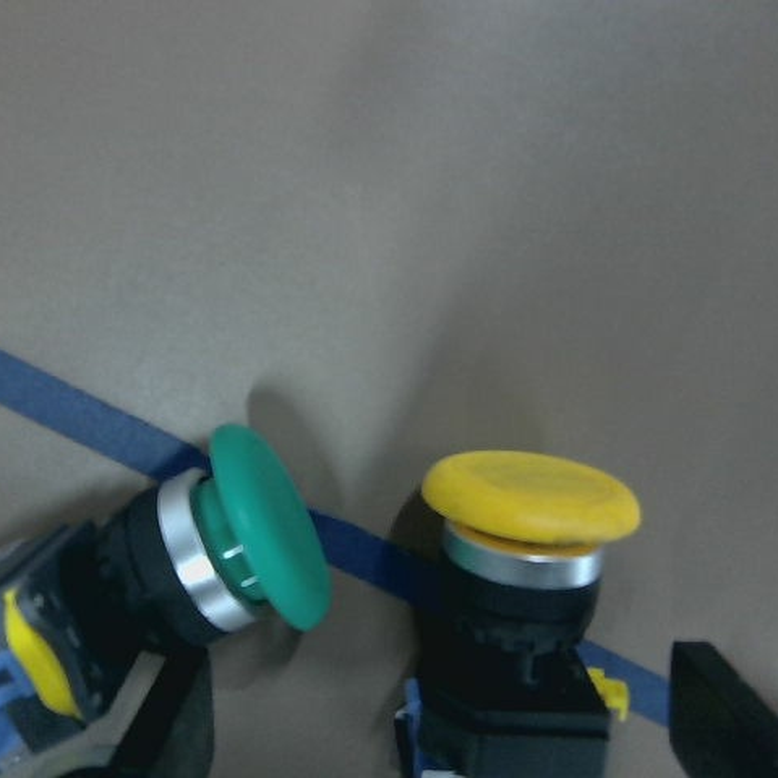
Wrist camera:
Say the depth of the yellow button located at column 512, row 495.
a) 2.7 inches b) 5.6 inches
b
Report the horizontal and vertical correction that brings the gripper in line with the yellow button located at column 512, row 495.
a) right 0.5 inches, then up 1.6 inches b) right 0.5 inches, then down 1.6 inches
a
